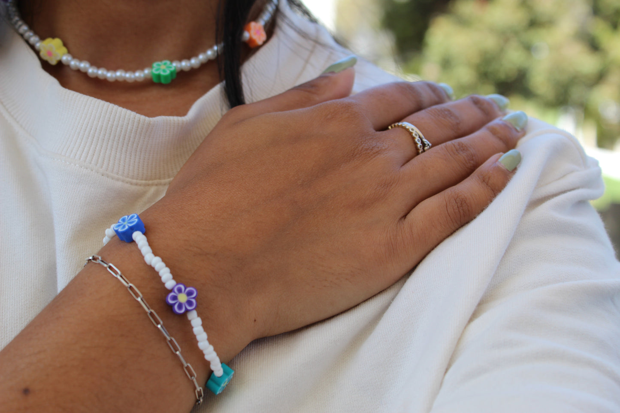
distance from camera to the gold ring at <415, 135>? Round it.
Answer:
9in
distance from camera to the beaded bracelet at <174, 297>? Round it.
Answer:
7in
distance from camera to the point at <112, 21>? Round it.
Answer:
10in
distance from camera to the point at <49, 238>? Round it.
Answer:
9in
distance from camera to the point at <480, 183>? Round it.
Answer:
8in
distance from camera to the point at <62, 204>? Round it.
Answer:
8in
